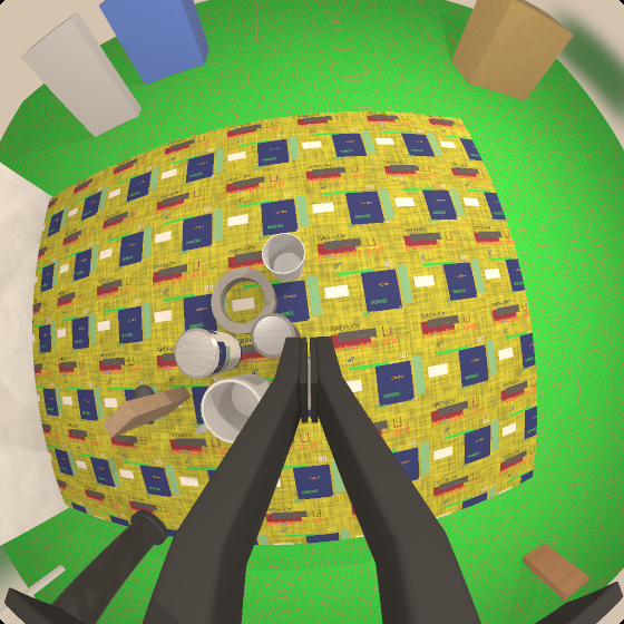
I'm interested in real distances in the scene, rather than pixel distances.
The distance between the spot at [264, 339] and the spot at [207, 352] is 79 mm.
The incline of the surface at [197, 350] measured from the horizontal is 0°.
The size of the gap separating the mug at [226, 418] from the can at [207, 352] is 12 mm.
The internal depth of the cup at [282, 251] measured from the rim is 67 mm.
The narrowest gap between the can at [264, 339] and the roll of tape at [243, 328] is 11 mm.
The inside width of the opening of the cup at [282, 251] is 60 mm.
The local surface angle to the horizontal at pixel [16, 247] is 90°.
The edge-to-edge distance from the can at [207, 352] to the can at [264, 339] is 47 mm.
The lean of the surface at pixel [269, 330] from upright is 90°.
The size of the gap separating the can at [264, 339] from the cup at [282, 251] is 63 mm.
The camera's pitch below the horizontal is 83°.
